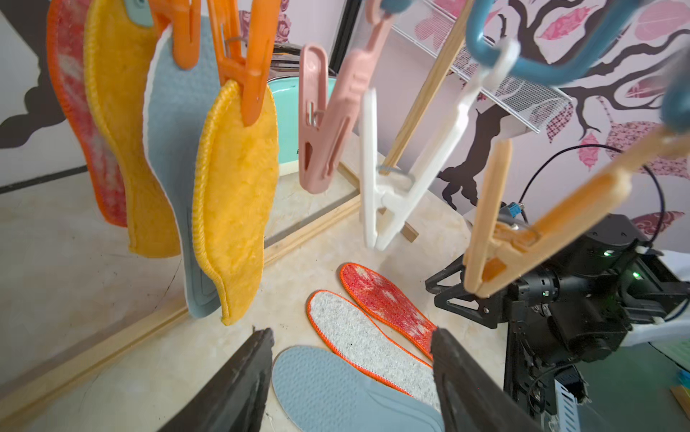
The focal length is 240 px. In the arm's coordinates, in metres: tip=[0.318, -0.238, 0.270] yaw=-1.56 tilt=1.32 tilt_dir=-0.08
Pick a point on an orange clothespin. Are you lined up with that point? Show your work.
Orange clothespin: pixel (253, 75)
Going straight down, the gripper lands: below the picture
Gap right in the picture ~ -0.065 m
Gap up in the picture ~ 0.092 m
Picture right, in the arm's axes = (cos(yaw), sin(yaw)) = (cos(-1.56), sin(-1.56)) = (0.011, -1.000)
Picture up, in the arm's axes = (-sin(yaw), cos(yaw)) = (1.000, 0.011)
Move = gap right * picture right + gap up * picture up = -0.065 * (0.011, -1.000) + 0.092 * (1.000, 0.011) = (0.091, 0.066) m
Target = tip + move = (0.318, -0.238) + (0.091, 0.066) = (0.409, -0.172) m
Length of the move = sqrt(0.091**2 + 0.066**2) = 0.112 m
Lined up (within 0.02 m)? 0.112 >= 0.02, so no
